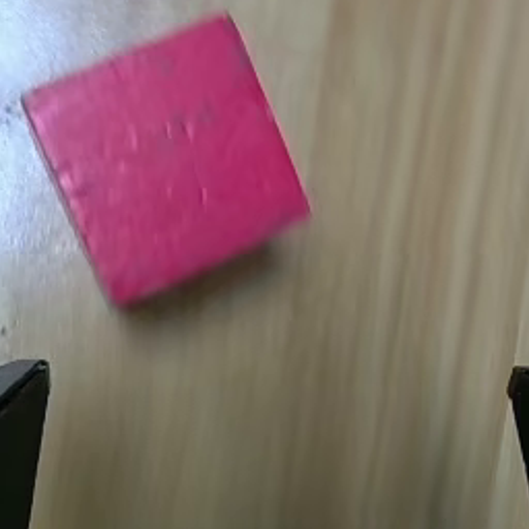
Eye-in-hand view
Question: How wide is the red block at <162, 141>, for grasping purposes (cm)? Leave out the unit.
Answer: 3.9

